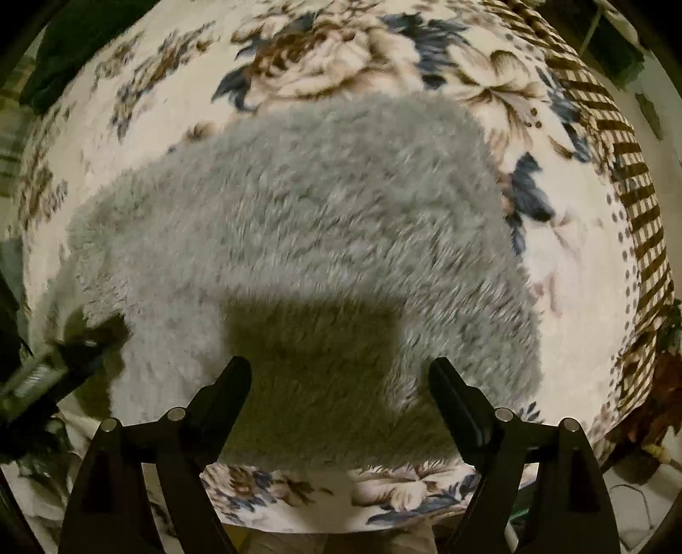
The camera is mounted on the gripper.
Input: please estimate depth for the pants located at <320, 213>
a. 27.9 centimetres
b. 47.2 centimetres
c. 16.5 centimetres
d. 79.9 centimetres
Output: c
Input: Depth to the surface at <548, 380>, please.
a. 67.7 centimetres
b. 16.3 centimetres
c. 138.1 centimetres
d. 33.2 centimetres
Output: b
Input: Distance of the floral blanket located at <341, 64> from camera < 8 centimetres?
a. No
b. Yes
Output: a
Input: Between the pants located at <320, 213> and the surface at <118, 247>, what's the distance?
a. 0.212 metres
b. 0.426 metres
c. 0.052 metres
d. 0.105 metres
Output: a
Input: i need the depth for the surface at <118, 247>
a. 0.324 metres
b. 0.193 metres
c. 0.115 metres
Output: b
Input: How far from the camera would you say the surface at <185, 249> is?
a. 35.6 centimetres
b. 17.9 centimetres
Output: b
